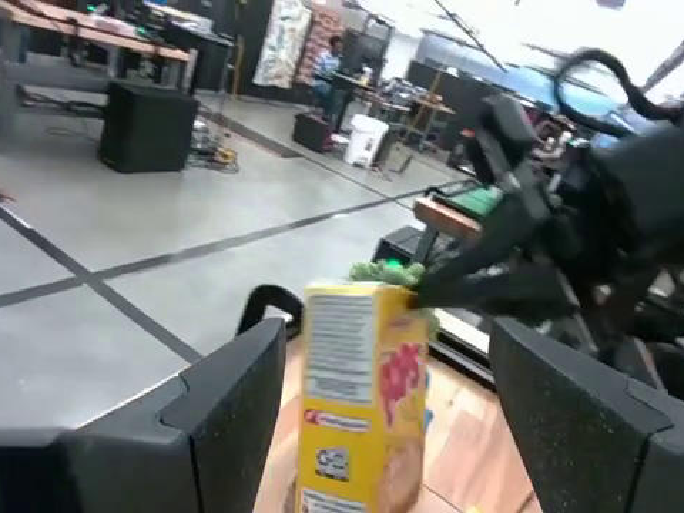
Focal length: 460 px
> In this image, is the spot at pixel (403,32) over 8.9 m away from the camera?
no
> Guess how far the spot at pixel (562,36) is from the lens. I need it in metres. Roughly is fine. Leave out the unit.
4.73
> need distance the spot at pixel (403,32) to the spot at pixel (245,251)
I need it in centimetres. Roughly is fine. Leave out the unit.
369
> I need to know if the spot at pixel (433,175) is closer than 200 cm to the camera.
no
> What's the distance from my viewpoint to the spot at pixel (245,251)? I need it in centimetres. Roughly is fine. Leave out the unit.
293
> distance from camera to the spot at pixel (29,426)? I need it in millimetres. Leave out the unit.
1366
